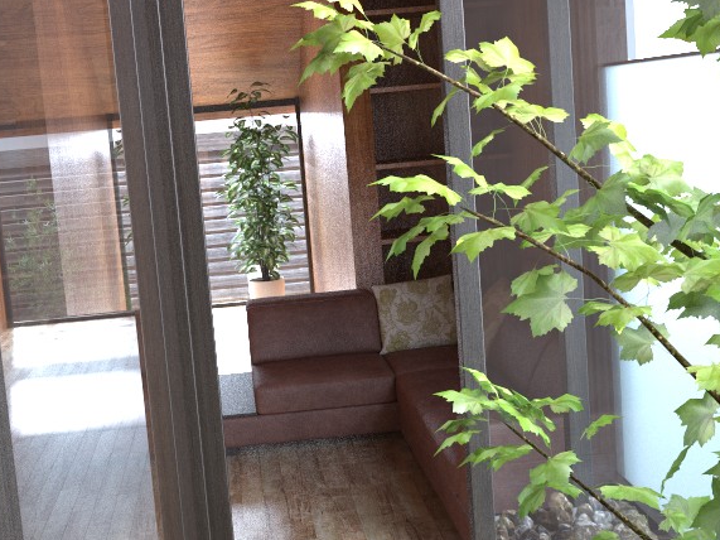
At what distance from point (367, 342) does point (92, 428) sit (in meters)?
4.41

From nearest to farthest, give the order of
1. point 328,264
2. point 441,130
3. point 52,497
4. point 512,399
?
point 52,497 < point 512,399 < point 441,130 < point 328,264

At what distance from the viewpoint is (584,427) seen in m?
2.39

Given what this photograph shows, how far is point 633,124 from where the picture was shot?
231cm

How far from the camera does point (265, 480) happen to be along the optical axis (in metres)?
4.51

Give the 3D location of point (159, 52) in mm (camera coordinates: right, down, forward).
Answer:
(-381, -414, 2102)

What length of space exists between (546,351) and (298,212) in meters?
6.34

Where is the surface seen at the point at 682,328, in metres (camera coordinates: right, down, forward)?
(0.67, 0.12, 2.38)

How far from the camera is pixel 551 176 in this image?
2.30m

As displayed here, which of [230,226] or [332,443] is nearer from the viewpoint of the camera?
[332,443]

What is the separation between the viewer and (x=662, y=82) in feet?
7.56

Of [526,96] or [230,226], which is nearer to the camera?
[526,96]

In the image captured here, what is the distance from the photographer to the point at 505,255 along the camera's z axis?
232cm

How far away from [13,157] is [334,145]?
546 centimetres

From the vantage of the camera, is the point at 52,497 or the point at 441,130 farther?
the point at 441,130

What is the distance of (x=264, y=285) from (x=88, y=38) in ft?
22.9

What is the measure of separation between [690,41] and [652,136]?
92 cm

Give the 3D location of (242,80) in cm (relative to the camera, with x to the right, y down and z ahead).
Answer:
(-86, -139, 814)

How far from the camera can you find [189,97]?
7.10 feet

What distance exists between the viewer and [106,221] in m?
1.11

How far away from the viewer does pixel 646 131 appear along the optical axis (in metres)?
2.31

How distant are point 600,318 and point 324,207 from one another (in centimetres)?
587

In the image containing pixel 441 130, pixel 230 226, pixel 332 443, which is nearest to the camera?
pixel 332 443
